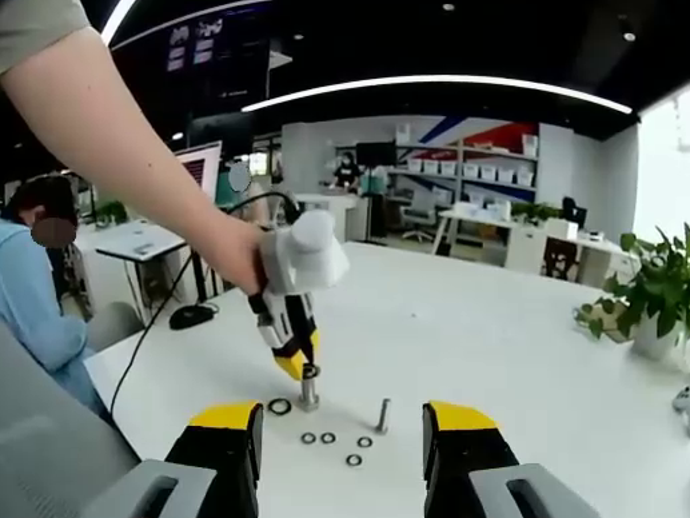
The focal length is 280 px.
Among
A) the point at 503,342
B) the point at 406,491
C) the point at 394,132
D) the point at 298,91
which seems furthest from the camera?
the point at 394,132

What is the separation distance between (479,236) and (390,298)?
4.388m

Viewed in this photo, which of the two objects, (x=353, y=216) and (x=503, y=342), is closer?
(x=503, y=342)

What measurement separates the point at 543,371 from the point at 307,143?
21.689 feet

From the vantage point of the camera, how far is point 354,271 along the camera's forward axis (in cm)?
94.7

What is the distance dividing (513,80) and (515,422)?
4.286m

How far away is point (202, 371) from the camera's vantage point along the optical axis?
16.07 inches

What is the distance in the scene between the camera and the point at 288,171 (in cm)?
651.2

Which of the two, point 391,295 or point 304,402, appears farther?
point 391,295

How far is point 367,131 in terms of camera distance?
5.606 meters

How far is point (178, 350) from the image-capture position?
1.502 ft

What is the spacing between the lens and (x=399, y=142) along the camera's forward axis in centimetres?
529.9

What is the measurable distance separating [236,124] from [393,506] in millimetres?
2241

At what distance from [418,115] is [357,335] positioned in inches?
223.76

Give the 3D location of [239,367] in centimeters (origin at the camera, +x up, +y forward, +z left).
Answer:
(-18.5, 43.3, 18.0)

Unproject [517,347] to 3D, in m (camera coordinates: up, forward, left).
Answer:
(-0.180, 0.496, -0.368)

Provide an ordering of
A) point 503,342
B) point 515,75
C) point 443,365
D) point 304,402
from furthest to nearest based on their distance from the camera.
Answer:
point 515,75 > point 503,342 > point 443,365 > point 304,402

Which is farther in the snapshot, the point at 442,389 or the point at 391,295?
the point at 391,295

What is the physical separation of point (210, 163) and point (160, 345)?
1.670 ft

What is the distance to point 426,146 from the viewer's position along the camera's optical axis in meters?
5.019

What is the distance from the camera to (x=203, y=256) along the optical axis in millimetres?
259

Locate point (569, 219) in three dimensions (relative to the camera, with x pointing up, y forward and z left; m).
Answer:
(0.550, 2.660, -2.781)

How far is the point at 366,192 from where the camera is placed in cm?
417.9
